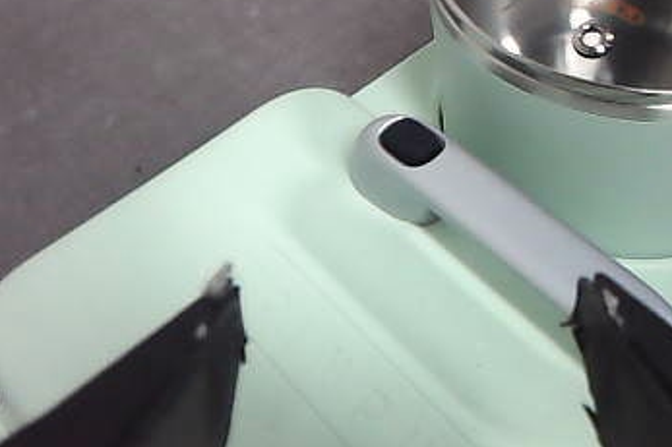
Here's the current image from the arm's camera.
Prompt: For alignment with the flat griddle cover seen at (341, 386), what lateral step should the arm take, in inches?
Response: 0.9 in to the left

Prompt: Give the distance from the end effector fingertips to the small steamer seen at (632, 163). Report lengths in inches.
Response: 7.4 in

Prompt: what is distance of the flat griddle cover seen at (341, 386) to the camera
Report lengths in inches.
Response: 10.9 in

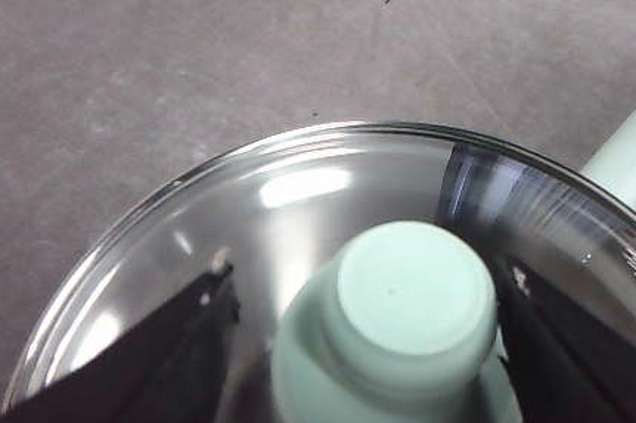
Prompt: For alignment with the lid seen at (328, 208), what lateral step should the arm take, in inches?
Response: 0.5 in to the left

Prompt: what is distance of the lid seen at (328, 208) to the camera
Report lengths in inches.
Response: 7.4 in

